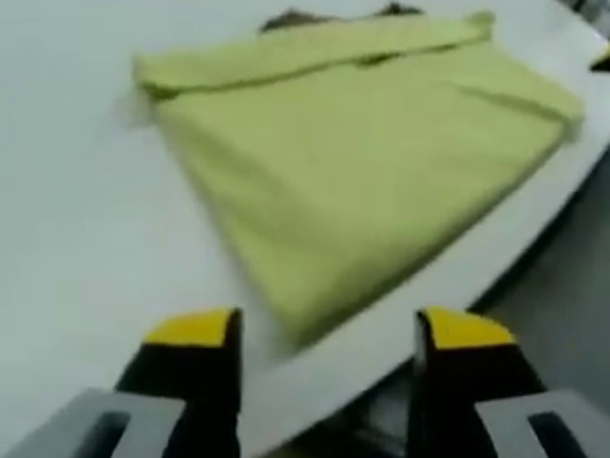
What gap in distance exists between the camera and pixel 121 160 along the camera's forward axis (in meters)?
0.173

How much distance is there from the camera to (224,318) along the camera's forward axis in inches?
4.11

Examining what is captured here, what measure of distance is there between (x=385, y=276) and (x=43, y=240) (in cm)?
15.6

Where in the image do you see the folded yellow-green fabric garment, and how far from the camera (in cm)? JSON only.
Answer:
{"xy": [355, 155], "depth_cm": 19.6}

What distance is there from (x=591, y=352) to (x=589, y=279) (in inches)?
2.23

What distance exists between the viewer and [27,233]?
14.1cm

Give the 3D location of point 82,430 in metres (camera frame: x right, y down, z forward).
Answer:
(-0.044, 0.043, 0.059)

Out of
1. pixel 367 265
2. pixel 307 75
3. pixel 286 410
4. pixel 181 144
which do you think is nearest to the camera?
pixel 286 410

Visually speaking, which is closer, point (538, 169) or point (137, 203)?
point (137, 203)

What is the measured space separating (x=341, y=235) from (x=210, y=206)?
6.2cm

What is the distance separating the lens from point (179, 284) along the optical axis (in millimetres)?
152

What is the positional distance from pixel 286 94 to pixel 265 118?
0.086 feet

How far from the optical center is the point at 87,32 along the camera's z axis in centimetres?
21.3

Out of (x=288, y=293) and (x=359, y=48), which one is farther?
(x=359, y=48)

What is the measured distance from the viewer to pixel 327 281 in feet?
0.494

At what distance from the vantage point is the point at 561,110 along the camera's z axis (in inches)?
10.61

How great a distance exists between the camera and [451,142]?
22.2 centimetres

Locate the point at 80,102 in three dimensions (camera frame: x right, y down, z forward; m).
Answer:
(-0.133, -0.067, 0.184)
